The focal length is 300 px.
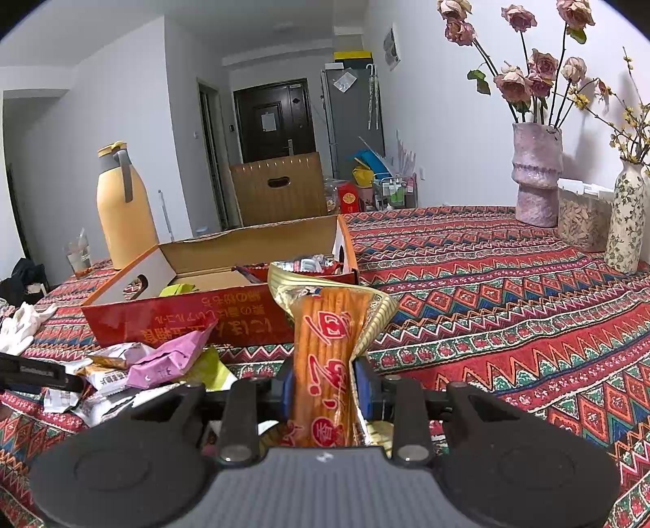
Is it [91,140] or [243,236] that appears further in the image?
[91,140]

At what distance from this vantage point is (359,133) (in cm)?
276.4

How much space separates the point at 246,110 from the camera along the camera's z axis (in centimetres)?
409.8

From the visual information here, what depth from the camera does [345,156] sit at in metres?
2.865

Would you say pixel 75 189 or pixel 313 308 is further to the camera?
pixel 75 189

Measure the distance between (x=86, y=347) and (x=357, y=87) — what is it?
3152 millimetres

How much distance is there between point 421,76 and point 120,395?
1.963 metres

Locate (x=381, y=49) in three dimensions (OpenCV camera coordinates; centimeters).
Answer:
(49.7, -218.5, 201.7)

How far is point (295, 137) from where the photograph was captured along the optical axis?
4.373 m

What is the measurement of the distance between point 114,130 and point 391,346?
3362mm

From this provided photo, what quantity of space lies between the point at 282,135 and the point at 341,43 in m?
1.868

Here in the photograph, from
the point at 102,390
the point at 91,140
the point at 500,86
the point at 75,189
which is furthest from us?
the point at 75,189

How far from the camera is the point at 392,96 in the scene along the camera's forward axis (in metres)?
2.120

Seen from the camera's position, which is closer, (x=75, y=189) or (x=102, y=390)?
(x=102, y=390)

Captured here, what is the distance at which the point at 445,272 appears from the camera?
0.398 m

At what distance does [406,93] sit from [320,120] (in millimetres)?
2887

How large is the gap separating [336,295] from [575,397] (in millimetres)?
215

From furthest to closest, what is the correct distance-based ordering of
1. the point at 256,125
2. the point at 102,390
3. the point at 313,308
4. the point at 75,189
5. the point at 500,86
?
the point at 256,125, the point at 75,189, the point at 500,86, the point at 102,390, the point at 313,308

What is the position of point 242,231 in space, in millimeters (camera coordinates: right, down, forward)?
(-134, -100, 469)

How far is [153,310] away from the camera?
0.274m

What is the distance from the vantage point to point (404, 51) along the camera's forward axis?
59.54 inches

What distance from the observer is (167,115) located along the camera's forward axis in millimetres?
2194

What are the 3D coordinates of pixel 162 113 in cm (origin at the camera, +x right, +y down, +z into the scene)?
(-154.2, -169.9, 217.4)
